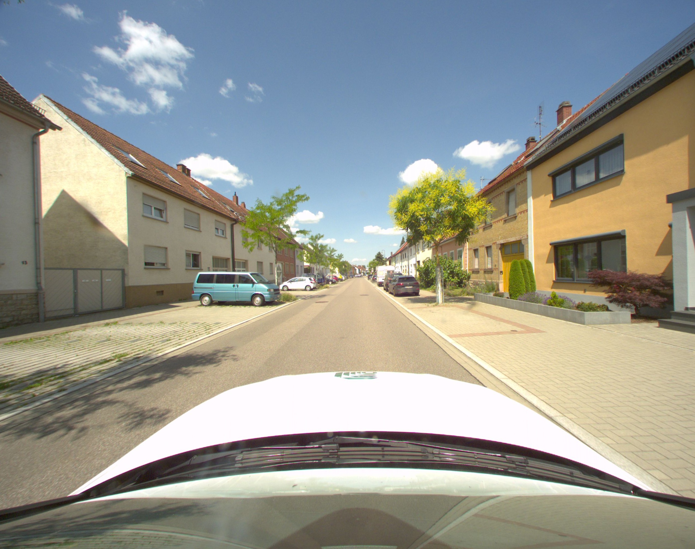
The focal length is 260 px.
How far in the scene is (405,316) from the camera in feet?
32.0

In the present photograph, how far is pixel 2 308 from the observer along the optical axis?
858 centimetres

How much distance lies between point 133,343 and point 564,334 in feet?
33.0

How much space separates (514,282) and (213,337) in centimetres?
1188

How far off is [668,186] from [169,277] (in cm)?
2226

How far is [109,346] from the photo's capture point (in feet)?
19.0

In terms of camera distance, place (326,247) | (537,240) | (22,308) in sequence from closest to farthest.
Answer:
(22,308), (537,240), (326,247)

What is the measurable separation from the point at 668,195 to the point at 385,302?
11.3 meters

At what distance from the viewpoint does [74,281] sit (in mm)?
11024

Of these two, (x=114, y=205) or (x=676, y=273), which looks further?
(x=114, y=205)

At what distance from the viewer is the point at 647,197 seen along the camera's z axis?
771 cm

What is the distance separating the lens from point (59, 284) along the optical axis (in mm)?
10437

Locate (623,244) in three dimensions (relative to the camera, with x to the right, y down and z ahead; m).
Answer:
(8.91, -0.93, 8.56)

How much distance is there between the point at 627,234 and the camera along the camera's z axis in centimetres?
831

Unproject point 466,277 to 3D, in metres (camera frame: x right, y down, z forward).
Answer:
(9.33, 0.34, 21.16)

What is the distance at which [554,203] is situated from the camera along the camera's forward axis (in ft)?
37.7

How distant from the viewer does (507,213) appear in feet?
50.3

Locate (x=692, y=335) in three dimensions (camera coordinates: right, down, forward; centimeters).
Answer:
(697, 127, 533)

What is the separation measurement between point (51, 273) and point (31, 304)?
4.65 ft

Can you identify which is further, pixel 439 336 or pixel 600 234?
pixel 600 234

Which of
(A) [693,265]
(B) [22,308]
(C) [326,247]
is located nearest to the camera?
(A) [693,265]

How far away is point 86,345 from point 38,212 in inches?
302

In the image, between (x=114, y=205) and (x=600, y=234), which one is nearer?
(x=600, y=234)
